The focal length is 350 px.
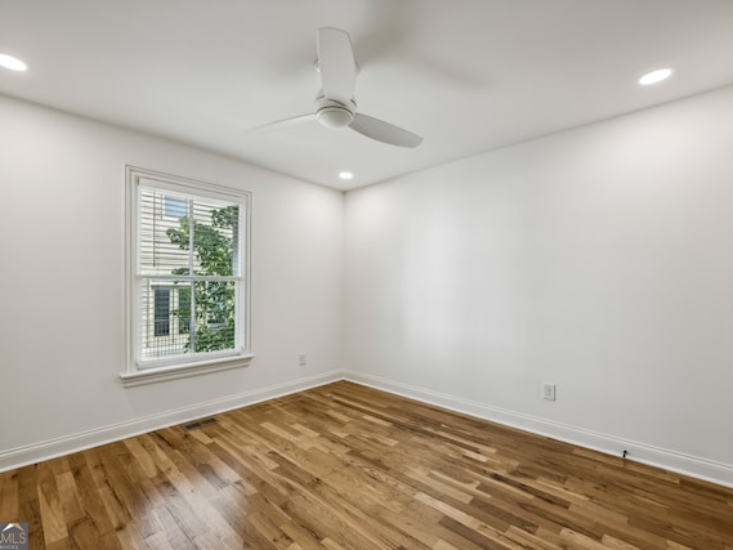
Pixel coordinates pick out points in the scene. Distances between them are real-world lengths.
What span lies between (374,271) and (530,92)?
2.52 metres

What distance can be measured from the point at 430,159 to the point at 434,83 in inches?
52.9

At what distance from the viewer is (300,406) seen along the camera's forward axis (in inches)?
140

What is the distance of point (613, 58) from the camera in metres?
1.98

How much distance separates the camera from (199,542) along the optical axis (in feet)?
5.44

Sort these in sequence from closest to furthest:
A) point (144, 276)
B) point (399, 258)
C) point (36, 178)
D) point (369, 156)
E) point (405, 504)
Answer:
point (405, 504)
point (36, 178)
point (144, 276)
point (369, 156)
point (399, 258)

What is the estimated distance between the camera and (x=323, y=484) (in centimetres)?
216

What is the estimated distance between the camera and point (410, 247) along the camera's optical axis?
3973mm

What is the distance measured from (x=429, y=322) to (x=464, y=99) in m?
2.19

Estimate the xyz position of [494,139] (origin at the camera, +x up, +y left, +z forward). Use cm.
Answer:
(119, -111, 307)

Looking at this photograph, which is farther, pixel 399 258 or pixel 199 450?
pixel 399 258

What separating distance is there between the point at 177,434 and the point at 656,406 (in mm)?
3645

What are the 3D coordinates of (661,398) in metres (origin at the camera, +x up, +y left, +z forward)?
(-0.85, -2.03, 2.45)

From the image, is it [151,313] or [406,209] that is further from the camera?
[406,209]

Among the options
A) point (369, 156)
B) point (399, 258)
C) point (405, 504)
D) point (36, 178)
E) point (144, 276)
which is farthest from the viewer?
point (399, 258)

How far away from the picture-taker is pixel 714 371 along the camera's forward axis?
2.27m

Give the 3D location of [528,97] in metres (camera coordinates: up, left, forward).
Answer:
(1.20, -1.10, 2.38)

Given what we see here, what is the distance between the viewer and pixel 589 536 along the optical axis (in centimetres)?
176

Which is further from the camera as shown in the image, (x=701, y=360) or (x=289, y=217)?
(x=289, y=217)

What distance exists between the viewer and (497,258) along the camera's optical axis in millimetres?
3257

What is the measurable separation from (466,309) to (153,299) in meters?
2.91

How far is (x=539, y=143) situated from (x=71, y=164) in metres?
3.76

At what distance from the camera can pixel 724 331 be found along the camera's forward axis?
2.25 m
